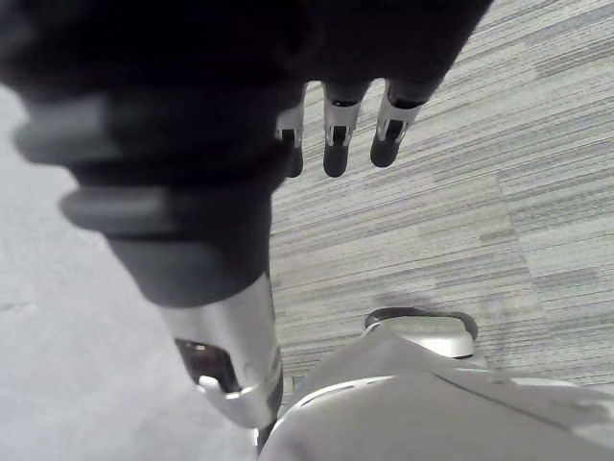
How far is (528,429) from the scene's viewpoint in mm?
139

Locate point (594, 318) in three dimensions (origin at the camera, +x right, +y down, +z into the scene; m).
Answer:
(0.470, 0.122, 0.448)

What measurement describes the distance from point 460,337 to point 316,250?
0.341 metres

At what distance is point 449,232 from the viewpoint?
57.2 cm

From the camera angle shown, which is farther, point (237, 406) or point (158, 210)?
point (237, 406)

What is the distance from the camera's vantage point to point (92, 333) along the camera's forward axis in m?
0.385

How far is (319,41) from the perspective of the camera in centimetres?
4.8

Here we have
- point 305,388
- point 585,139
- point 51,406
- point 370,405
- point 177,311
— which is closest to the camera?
point 177,311

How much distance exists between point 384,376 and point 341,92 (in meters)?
0.173

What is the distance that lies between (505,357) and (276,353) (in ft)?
1.837

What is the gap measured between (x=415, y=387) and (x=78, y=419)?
39.4 centimetres

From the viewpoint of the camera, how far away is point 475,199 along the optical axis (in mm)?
567

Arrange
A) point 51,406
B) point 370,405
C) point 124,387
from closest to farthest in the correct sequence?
1. point 370,405
2. point 51,406
3. point 124,387

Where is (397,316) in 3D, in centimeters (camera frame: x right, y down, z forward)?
(19.9, 15.1, 57.9)

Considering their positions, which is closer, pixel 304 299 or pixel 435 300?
pixel 435 300

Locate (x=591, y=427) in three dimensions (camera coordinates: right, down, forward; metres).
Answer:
(0.148, 0.094, 0.140)

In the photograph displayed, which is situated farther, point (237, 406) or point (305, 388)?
point (305, 388)

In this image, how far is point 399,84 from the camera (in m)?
0.091

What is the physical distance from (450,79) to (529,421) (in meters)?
0.717

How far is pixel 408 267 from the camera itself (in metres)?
0.590

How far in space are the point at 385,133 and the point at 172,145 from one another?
13.0 centimetres

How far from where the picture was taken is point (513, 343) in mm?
486

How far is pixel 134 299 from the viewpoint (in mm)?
456
